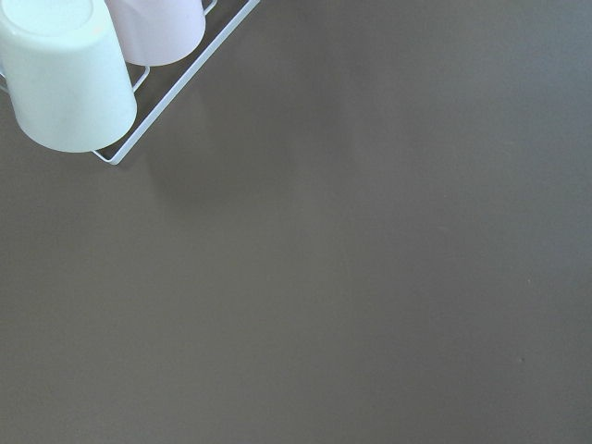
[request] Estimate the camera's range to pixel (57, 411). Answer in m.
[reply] 0.363 meters from the camera.
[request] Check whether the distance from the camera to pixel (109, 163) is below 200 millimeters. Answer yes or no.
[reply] no
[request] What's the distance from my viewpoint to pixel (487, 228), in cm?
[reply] It's 39.1 centimeters away.
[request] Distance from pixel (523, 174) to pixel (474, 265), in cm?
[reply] Roughly 9.6 centimeters.
